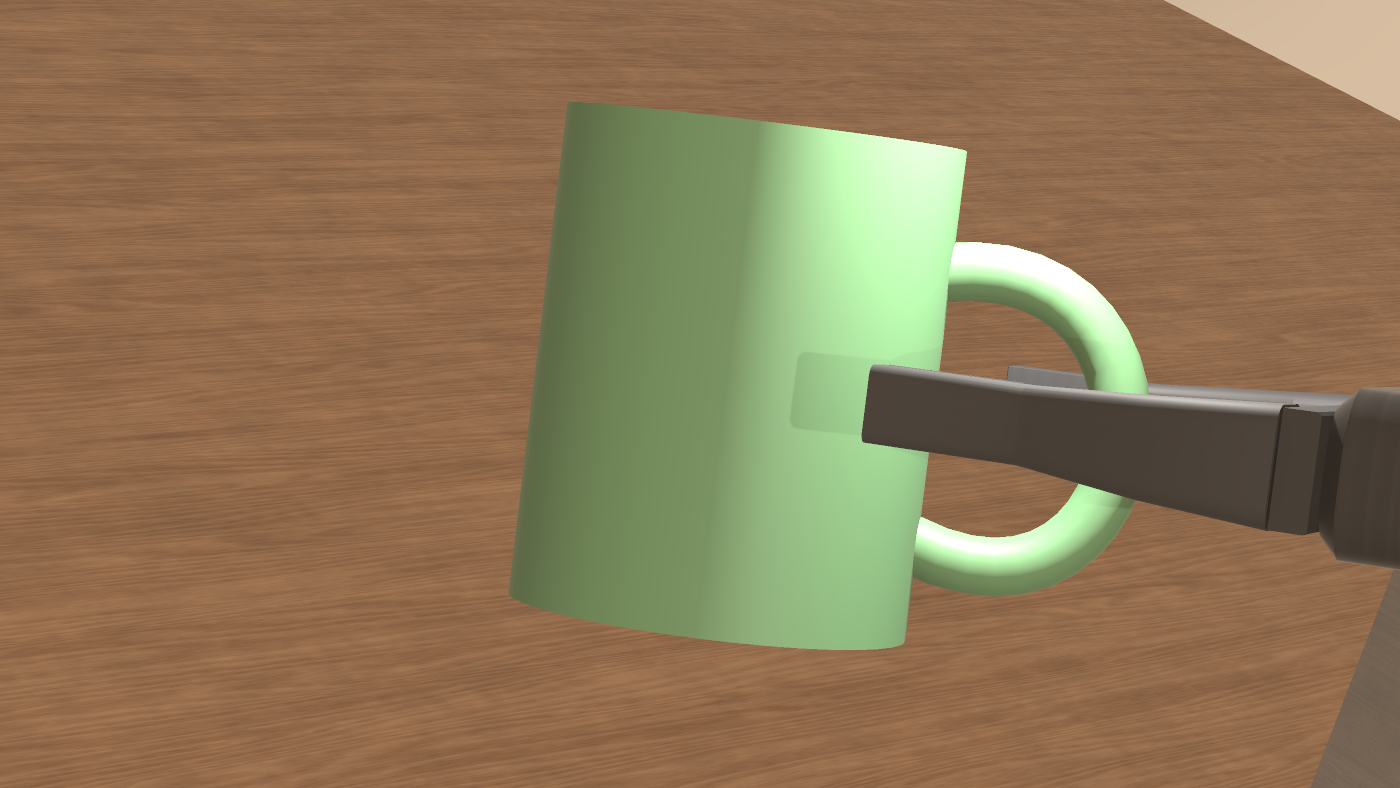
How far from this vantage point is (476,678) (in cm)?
278.2

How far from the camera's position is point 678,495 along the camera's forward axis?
565 mm

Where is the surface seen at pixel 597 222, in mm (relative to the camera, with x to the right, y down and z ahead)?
(-17, -28, 574)

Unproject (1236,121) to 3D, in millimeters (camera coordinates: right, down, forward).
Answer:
(766, -389, 5036)

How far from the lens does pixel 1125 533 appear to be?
3.448m

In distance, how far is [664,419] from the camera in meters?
0.566

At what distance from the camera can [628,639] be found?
115.07 inches

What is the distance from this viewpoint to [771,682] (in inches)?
115.02

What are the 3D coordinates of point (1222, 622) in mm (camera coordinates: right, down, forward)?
(490, 214, 3306)

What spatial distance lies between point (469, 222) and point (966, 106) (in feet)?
3.777

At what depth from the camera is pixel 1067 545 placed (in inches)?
23.24

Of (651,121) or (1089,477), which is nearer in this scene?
(1089,477)

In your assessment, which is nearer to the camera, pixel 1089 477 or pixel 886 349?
pixel 1089 477

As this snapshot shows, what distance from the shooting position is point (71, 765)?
248.7cm

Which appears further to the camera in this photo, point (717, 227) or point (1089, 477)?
point (717, 227)

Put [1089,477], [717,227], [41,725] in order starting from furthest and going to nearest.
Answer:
[41,725] → [717,227] → [1089,477]

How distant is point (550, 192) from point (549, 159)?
4.53 inches

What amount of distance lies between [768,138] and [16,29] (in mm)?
3483

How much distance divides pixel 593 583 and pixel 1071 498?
84 mm

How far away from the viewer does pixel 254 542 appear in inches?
114.12

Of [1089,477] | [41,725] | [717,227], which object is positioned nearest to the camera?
[1089,477]

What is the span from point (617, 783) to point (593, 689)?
150mm

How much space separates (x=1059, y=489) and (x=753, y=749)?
2.617ft
